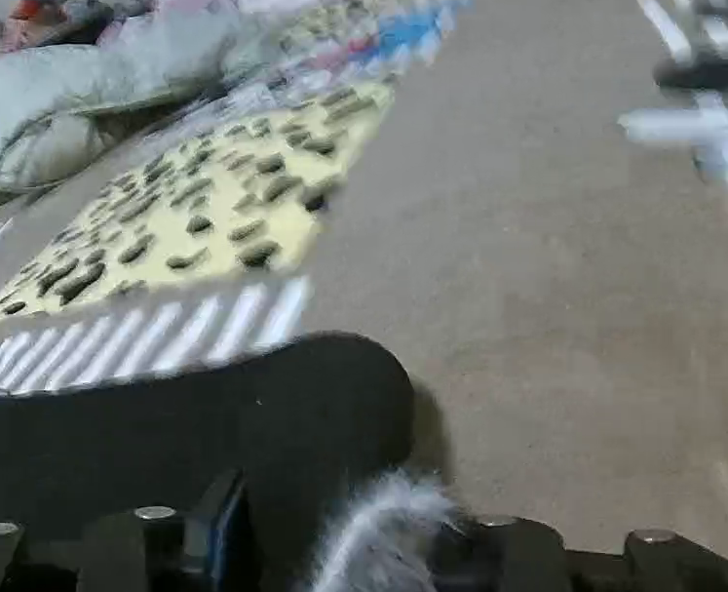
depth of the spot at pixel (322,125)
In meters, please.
0.479 meters.

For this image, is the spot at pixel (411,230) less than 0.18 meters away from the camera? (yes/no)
No.

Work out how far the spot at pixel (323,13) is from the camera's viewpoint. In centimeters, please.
102.9 centimeters.

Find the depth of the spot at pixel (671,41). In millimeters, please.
354 millimeters.

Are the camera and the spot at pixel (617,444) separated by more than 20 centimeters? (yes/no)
No.

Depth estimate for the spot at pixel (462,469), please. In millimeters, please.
173 millimeters.

